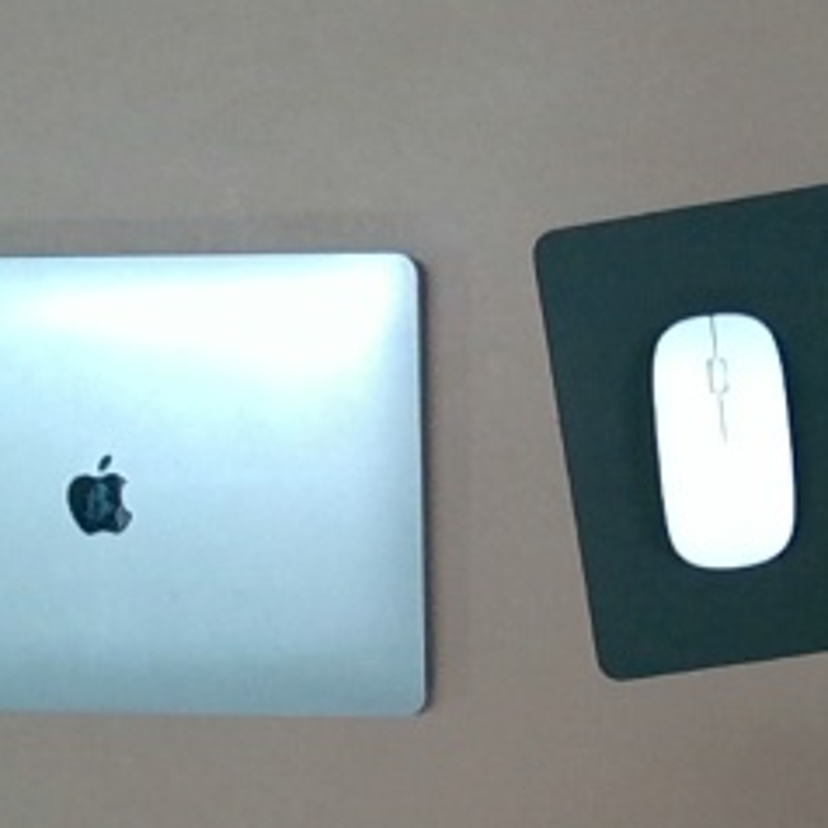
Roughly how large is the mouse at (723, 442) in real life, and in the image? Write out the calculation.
Real size ~ 11.5 cm
Endpoints: (710, 313), (737, 569)
Size in pixels = sqrt((737 - 710)**2 + (569 - 313)**2) = 257 px
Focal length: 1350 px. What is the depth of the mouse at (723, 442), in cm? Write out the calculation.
Distance = focal length * real size / size in pixels = 1350 * 11.5 / 257 = 60.4 cm
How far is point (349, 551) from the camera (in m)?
0.624
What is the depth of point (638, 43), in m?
0.595
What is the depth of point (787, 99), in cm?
59.5
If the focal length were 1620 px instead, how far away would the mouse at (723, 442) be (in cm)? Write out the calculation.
Distance = focal length * real size / size in pixels = 1620 * 11.5 / 257 = 72.5 cm
